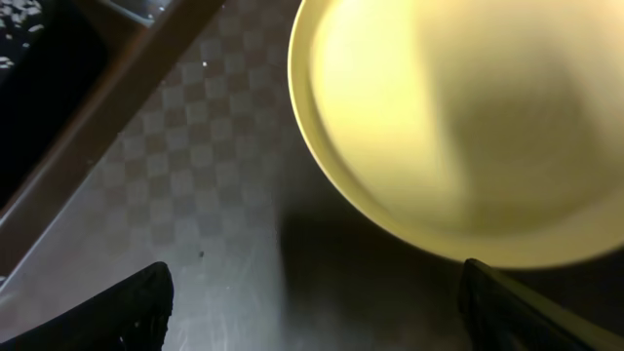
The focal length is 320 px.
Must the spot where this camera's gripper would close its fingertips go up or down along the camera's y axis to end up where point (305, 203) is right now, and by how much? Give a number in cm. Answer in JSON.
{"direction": "up", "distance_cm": 2.0}

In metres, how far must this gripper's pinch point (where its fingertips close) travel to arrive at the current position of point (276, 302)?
0.062

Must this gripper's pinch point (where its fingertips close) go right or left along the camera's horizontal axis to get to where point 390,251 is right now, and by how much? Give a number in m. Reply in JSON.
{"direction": "right", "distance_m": 0.039}

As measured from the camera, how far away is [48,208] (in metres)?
0.165

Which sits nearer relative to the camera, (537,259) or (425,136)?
(537,259)

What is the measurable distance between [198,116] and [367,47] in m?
0.097

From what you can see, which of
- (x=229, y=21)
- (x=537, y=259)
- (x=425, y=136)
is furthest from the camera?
(x=229, y=21)

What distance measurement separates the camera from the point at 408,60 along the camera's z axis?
0.162m

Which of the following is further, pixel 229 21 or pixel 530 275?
pixel 229 21

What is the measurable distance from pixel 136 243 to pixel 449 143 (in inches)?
6.48

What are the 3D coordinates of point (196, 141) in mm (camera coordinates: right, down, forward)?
(-60, -17, 168)

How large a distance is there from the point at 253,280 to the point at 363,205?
0.064 m

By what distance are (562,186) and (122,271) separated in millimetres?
217

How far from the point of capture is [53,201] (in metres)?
0.166

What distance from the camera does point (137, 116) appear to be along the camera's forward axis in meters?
0.174

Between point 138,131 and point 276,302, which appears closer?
point 276,302

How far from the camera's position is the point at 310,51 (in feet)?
0.529

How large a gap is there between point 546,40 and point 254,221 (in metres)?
0.173

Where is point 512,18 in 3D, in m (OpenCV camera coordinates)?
(0.105, -0.081, 0.162)

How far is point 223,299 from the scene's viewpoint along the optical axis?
15.1cm

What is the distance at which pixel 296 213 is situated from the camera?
156 millimetres

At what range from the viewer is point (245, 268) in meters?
0.153

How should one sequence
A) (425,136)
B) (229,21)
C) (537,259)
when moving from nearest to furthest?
(537,259) → (425,136) → (229,21)

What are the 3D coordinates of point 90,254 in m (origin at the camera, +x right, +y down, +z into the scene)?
(-0.113, 0.042, 0.161)

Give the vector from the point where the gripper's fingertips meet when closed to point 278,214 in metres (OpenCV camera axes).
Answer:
(-0.015, -0.015, 0.062)

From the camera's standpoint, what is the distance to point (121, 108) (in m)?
0.173

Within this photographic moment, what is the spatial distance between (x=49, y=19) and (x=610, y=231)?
0.916ft
